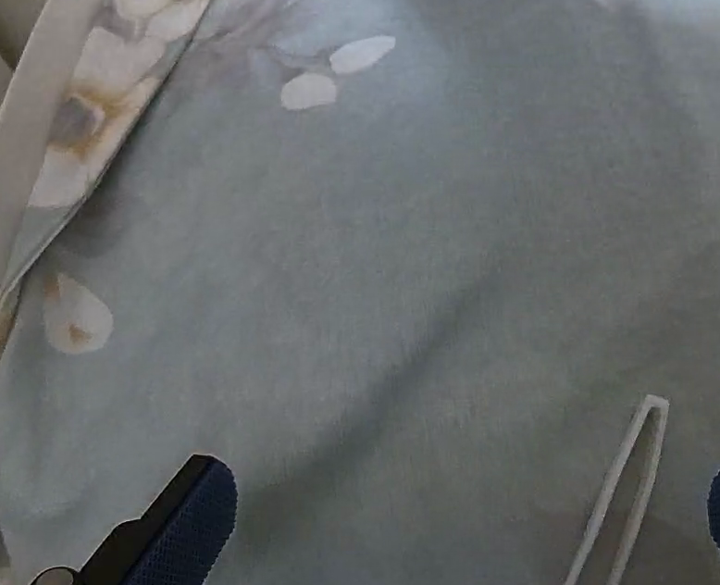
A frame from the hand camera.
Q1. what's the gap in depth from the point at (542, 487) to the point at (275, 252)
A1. 40 mm

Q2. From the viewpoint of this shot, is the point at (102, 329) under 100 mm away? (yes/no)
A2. no

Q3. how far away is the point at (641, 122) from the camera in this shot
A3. 171 mm

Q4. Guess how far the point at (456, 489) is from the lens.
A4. 138 mm

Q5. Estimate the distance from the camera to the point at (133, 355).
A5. 167 mm

